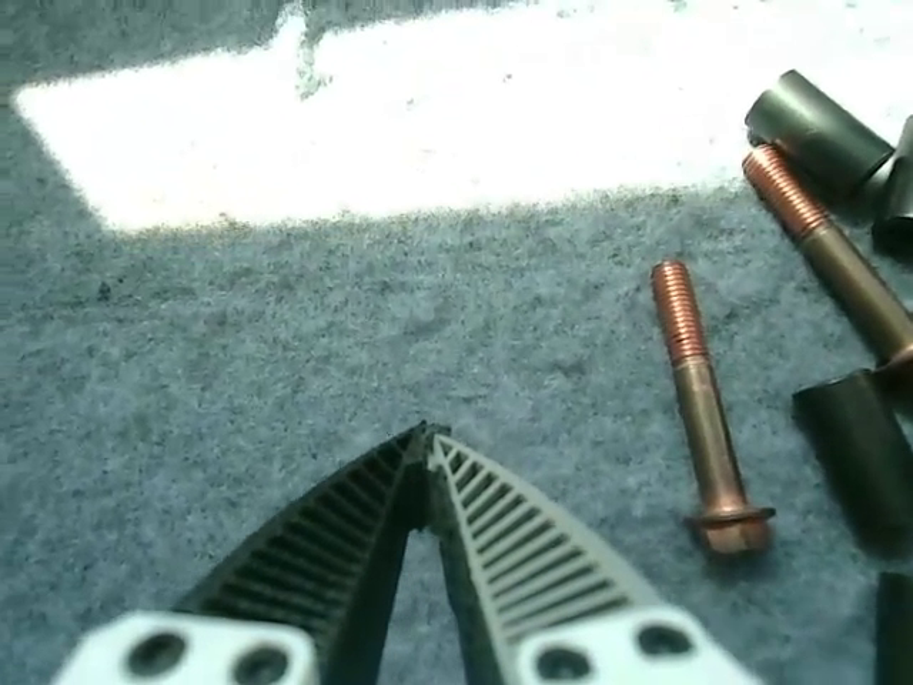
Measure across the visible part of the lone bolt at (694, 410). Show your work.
Physical size ≈ 6.6 cm
Edges: (653, 294), (744, 551)
Apparent size = √((744 - 653)² + (551 - 294)²) = 273 px
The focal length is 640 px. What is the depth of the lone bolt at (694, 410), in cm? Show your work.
Depth = focal length × physical size / apparent size = 640 × 6.6 / 273 = 15.5 cm
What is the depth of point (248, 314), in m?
0.192
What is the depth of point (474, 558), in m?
0.093
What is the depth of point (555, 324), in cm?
17.6
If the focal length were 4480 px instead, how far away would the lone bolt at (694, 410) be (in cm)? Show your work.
Depth = focal length × physical size / apparent size = 4480 × 6.6 / 273 = 108.3 cm
